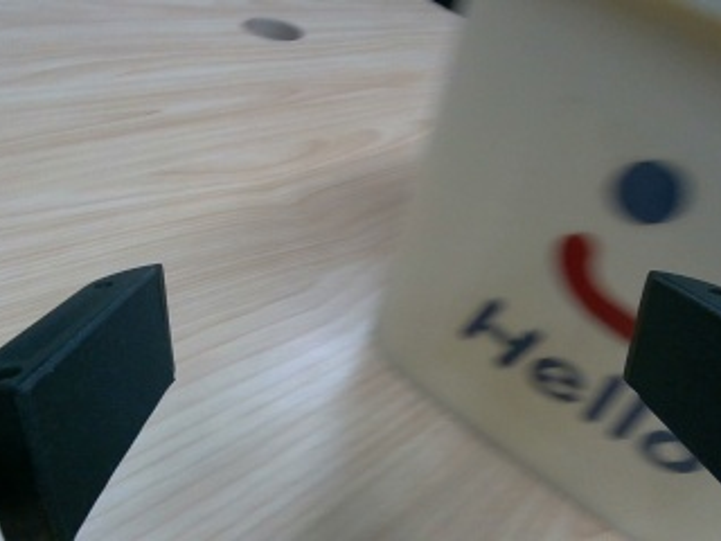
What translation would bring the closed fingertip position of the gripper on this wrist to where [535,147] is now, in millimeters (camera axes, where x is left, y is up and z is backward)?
(-36, 38, -10)

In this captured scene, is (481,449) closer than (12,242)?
Yes

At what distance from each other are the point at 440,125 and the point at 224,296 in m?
0.108

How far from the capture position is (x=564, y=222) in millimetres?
127

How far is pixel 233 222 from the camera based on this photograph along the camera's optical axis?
0.225m

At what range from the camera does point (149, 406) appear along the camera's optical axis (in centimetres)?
8.6

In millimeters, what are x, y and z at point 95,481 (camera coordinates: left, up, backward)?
(39, -31, -71)

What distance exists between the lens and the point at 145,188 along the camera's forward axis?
0.229 m

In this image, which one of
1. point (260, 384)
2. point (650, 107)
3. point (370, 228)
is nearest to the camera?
point (650, 107)

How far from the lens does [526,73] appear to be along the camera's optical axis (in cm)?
11.7

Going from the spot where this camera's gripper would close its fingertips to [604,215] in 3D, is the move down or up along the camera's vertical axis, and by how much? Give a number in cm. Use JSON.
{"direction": "up", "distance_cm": 2.1}

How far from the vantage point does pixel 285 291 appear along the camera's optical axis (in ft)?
0.660

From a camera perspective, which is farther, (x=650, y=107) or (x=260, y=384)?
(x=260, y=384)

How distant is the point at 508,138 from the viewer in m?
0.126

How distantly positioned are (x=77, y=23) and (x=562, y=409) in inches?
15.34

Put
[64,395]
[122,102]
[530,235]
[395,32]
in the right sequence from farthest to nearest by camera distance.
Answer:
[395,32] > [122,102] > [530,235] > [64,395]

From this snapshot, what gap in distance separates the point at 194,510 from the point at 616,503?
0.129 meters

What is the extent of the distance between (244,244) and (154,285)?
0.130 meters

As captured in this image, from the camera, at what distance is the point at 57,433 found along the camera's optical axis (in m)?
0.062

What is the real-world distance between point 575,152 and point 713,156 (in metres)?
0.028

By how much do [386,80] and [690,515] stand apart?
0.330 meters

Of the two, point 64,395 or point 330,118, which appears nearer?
point 64,395

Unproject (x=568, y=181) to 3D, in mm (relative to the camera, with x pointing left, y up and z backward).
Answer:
(-52, 22, -122)

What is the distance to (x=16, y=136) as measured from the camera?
23.7 cm

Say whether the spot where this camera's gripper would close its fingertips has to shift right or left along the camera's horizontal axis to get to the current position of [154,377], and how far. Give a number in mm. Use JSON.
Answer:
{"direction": "left", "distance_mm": 45}

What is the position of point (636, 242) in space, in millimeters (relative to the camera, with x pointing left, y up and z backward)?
(-64, 7, -114)

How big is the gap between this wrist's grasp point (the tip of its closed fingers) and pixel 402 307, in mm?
57
